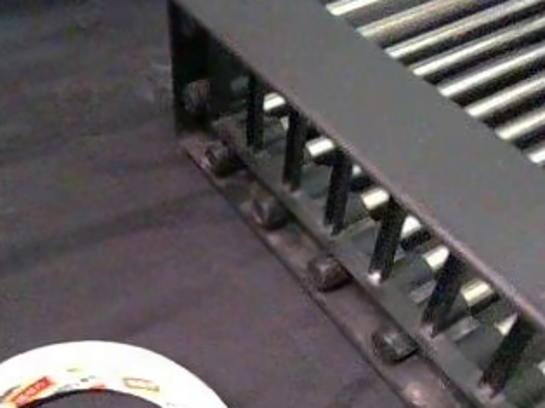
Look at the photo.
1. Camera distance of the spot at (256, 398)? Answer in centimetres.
19.8
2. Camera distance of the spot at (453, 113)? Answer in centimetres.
15.5
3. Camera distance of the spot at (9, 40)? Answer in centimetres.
32.9
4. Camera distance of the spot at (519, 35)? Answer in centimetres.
32.2
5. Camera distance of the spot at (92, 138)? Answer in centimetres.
27.9
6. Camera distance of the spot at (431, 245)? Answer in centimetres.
23.7
